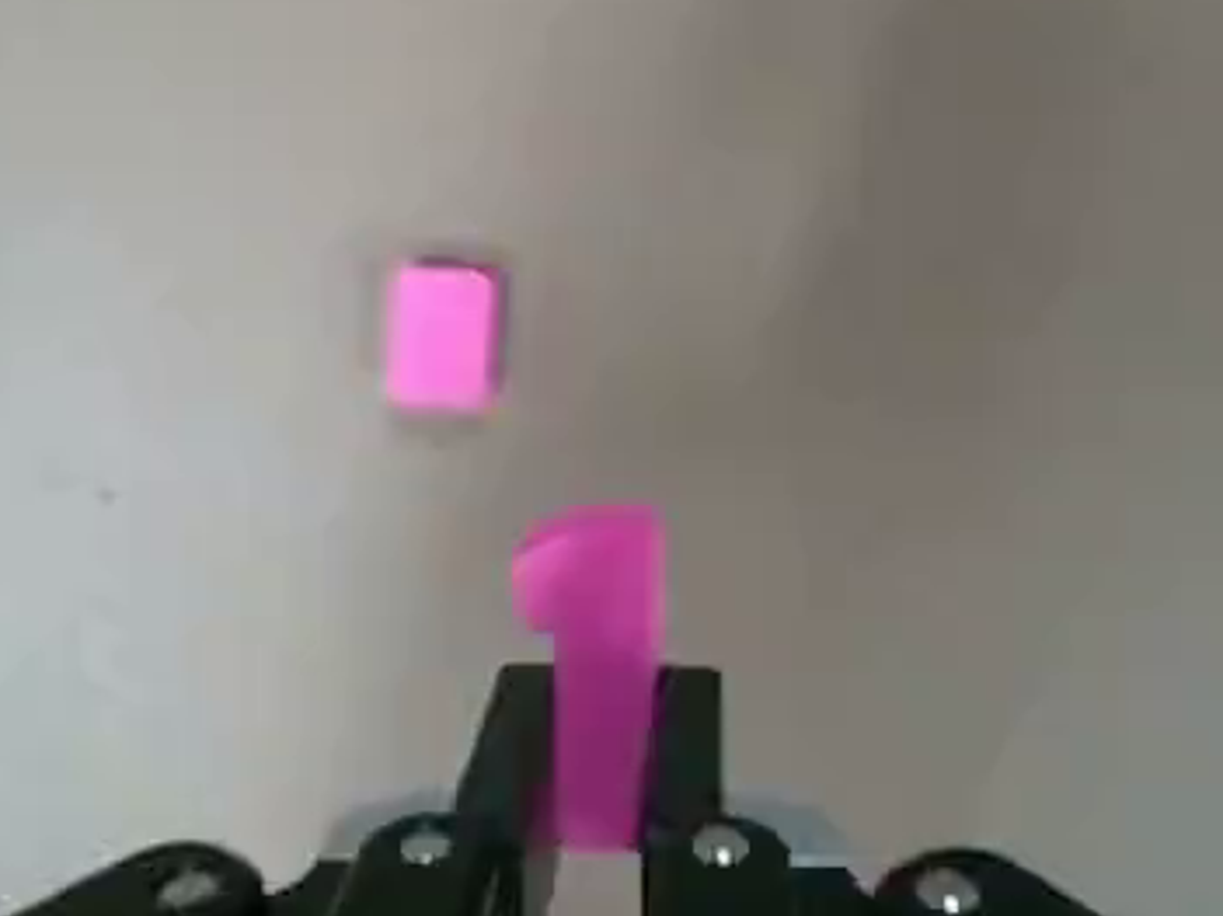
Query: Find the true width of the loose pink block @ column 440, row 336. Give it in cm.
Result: 2.8
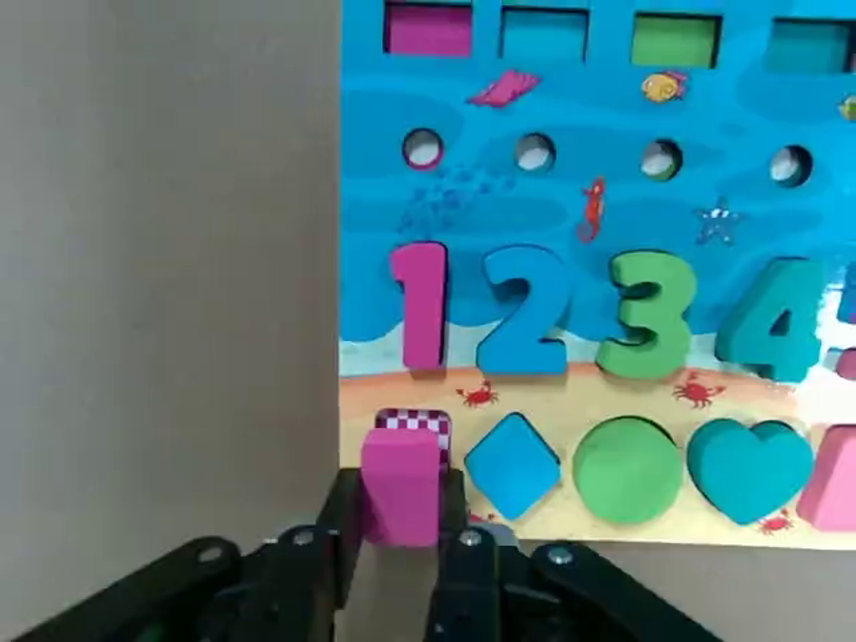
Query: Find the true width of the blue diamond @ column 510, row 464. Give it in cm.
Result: 2.6
